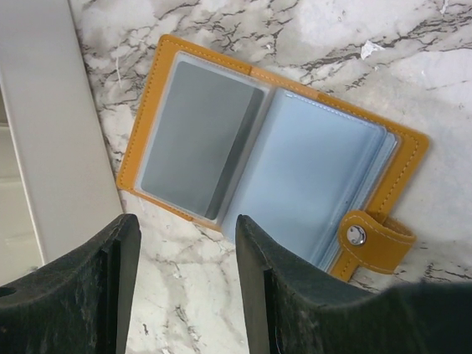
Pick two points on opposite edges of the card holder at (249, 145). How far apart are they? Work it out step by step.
True span ≈ 15.3 cm
Opposite edges: (137, 113), (391, 208)
Apparent span = √((391 - 137)² + (208 - 113)²) = 271 px
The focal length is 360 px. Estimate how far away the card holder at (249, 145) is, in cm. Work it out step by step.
Distance from the camera = focal length × true span / apparent span = 360 × 15.3 / 271 = 20.3 cm
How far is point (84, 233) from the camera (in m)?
0.27
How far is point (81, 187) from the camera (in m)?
0.28
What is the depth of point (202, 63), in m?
0.21
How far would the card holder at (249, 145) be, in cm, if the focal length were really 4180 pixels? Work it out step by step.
Distance from the camera = focal length × true span / apparent span = 4180 × 15.3 / 271 = 236.0 cm
